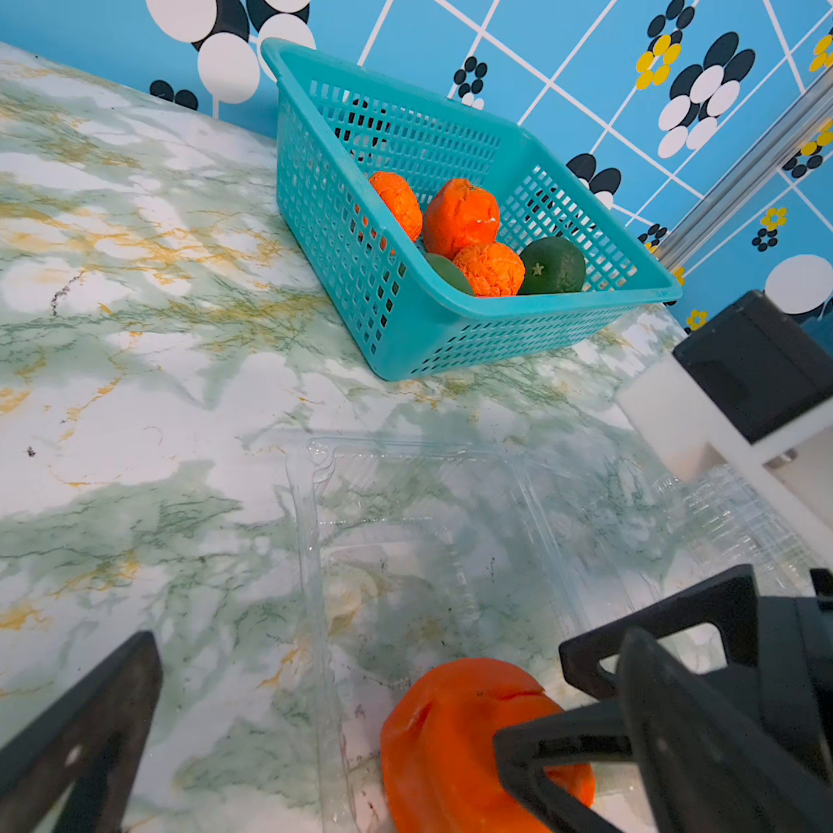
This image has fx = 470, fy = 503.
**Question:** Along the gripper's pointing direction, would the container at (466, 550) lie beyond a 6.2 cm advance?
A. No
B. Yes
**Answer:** B. Yes

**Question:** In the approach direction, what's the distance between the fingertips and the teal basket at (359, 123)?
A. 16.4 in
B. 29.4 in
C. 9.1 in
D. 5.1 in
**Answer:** A. 16.4 in

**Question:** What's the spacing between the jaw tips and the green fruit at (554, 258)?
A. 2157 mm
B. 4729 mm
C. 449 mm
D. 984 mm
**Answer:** C. 449 mm

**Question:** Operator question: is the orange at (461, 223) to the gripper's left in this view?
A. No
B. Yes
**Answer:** A. No

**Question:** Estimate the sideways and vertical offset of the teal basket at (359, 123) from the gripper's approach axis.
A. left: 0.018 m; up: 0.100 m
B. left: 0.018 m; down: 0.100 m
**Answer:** A. left: 0.018 m; up: 0.100 m

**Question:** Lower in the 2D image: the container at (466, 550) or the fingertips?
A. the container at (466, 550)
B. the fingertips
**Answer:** B. the fingertips

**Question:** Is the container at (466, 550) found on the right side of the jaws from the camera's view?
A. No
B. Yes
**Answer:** B. Yes

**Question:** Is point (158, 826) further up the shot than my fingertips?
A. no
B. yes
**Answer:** A. no

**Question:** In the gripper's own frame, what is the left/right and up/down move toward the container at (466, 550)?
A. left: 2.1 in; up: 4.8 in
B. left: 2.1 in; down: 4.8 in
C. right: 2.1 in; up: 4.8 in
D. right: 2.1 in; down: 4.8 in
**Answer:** D. right: 2.1 in; down: 4.8 in

